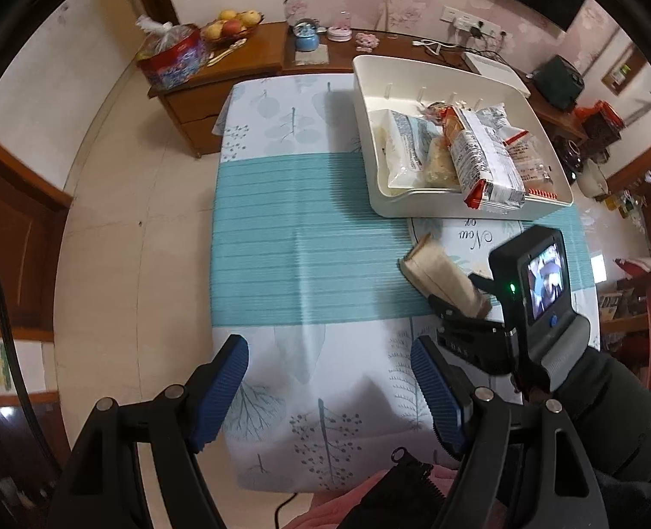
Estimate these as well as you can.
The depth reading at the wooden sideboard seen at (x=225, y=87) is 70.2 centimeters.
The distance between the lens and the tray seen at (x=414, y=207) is 27.7 centimeters.
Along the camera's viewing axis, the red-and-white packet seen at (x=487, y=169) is 19.7 centimeters out.
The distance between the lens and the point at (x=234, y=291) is 29.6 centimeters.
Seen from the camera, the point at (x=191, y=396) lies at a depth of 7.2 centimeters.
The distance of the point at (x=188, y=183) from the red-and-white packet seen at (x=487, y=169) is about 119.1 centimeters.
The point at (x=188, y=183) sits 105.5 centimeters from the camera.
